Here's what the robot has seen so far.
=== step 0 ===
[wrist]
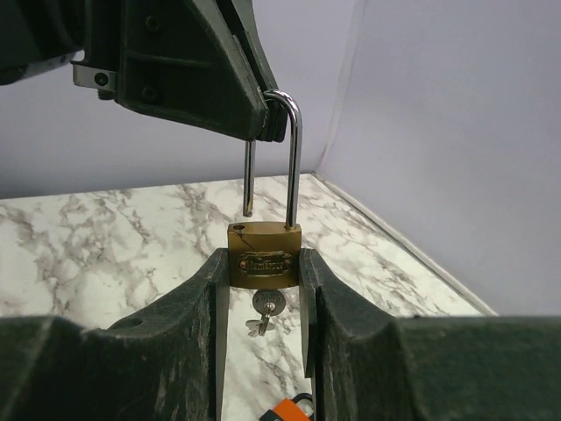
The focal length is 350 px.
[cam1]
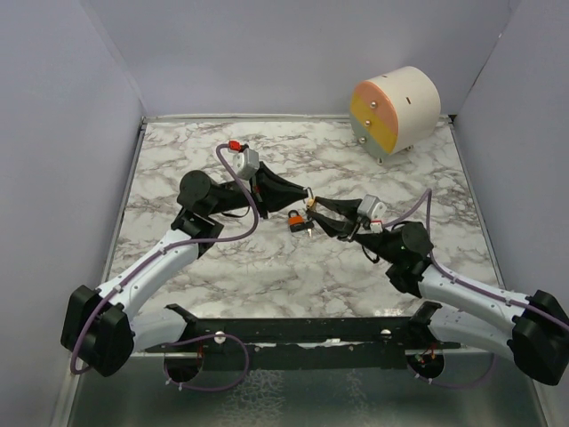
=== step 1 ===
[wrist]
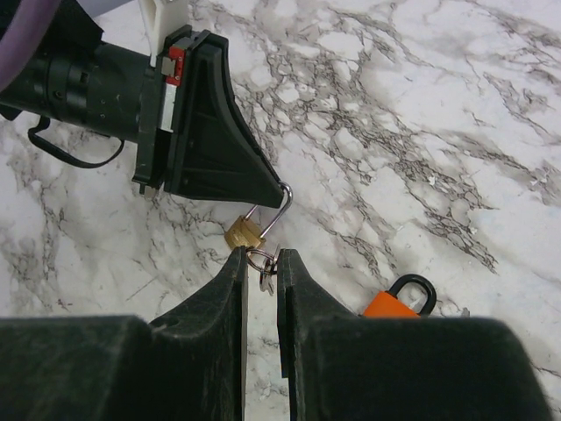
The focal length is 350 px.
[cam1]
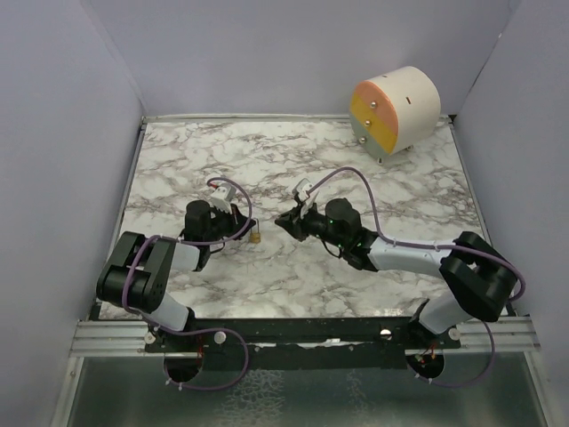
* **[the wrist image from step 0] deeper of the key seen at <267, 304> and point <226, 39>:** the key seen at <267, 304>
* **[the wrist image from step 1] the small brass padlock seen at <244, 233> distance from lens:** 29.0 cm
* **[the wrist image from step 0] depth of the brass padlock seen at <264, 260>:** 14.1 cm
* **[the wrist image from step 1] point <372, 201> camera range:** 30.4 cm
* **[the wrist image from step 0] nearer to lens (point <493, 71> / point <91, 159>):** point <493, 71>
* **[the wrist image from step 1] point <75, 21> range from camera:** 19.2 cm
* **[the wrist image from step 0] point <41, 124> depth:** 58.9 cm
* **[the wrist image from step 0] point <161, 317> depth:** 7.8 cm
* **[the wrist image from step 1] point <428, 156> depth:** 32.0 cm
